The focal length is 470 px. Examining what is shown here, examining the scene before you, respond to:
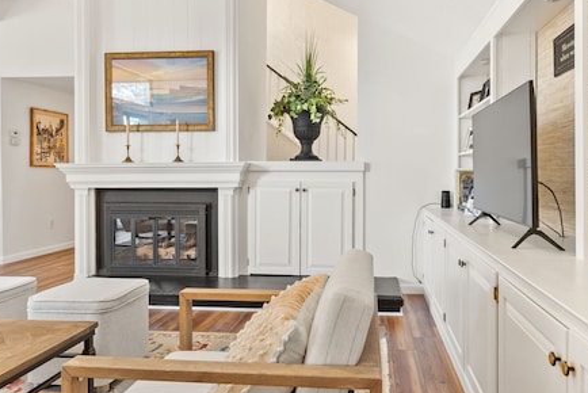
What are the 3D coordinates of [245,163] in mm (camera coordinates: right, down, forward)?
(-415, -291, 4162)

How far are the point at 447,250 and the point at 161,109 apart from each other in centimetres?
300

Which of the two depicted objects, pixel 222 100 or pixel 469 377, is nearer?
pixel 469 377

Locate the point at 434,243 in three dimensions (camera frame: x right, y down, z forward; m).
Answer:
(1.00, 0.33, 3.27)

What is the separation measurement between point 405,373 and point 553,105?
161 cm

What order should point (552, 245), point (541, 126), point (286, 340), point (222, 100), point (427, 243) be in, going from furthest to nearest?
point (222, 100)
point (427, 243)
point (541, 126)
point (552, 245)
point (286, 340)

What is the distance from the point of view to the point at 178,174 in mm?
4208

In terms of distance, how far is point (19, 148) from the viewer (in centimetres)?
612

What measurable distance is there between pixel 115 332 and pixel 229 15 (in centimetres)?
297

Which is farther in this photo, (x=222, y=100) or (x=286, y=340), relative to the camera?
(x=222, y=100)

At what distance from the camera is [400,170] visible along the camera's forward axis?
4134 mm

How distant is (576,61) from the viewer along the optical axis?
158 cm

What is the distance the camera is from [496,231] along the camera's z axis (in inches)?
92.8

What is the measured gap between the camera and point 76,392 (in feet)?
3.92

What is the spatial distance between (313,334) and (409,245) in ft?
10.1

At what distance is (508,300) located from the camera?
147 centimetres

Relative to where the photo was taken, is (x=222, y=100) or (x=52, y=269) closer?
(x=222, y=100)

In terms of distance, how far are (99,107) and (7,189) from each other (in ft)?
7.42

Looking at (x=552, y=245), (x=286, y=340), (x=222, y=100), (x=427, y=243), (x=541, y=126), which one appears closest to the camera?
(x=286, y=340)

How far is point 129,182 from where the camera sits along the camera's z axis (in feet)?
14.1

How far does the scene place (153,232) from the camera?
4.39 metres

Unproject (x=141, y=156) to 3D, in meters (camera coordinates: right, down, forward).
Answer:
(-1.43, -0.38, 4.54)

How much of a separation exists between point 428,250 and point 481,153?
4.03 feet
